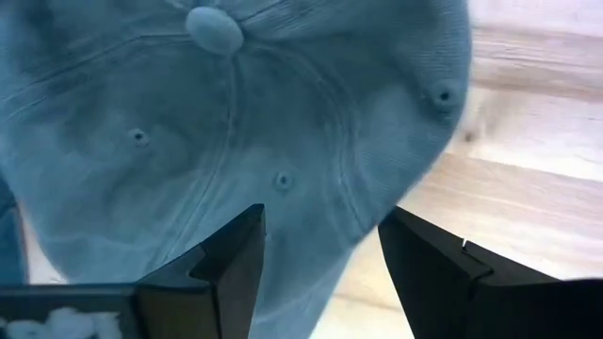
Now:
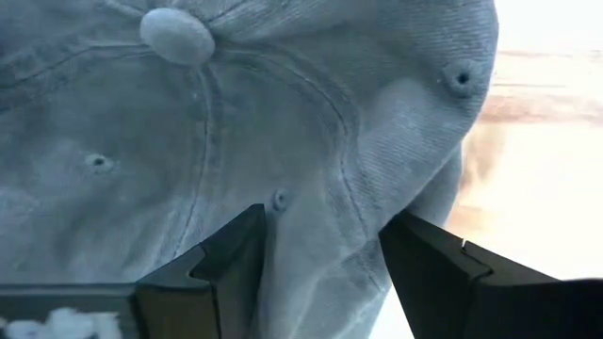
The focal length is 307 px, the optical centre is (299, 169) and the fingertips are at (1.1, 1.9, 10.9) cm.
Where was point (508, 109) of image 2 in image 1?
[513, 79]
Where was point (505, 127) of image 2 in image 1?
[510, 94]
